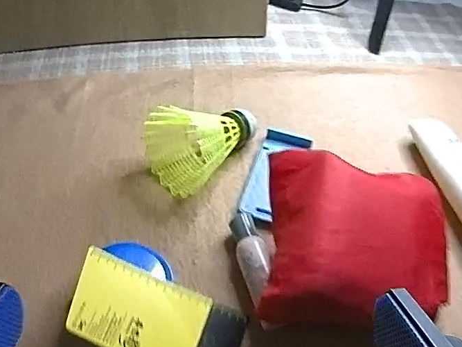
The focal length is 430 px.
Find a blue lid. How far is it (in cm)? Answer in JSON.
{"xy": [138, 255], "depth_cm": 25.3}
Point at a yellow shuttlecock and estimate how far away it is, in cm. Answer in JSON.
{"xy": [193, 144], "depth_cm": 27.6}
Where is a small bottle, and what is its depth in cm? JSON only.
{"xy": [252, 261], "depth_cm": 24.4}
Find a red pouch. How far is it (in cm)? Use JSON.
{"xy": [352, 241], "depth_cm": 21.3}
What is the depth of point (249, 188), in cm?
29.6
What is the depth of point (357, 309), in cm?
20.2
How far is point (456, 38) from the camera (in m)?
0.433
